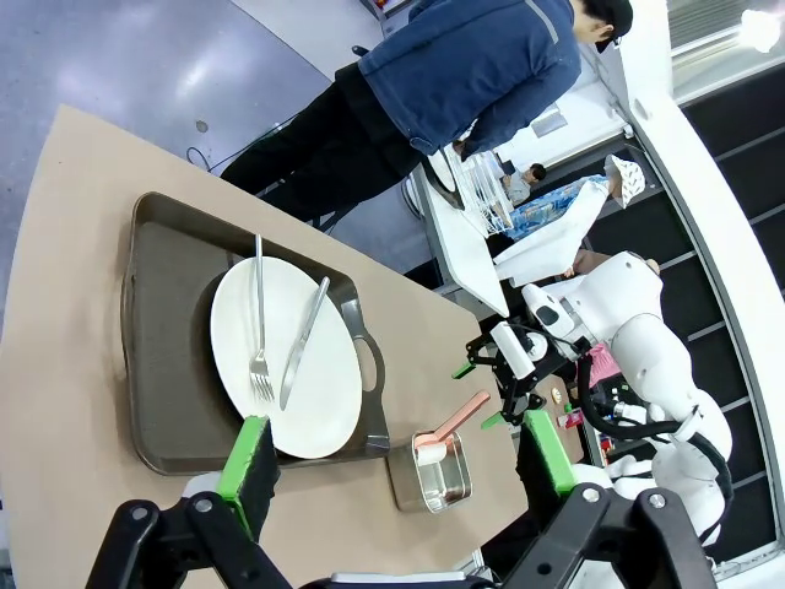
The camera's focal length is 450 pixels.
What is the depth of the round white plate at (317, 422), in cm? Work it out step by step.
Actual size: about 25.0 cm
Opposite edges: (241, 263), (330, 453)
Size in the image = sqrt((330 - 241)^2 + (453 - 263)^2) = 210 px
Depth = focal length * actual size / size in the image = 450 * 25.0 / 210 = 53.6 cm
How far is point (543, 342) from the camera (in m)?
0.573
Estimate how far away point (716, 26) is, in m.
2.846
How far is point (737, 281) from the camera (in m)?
3.081
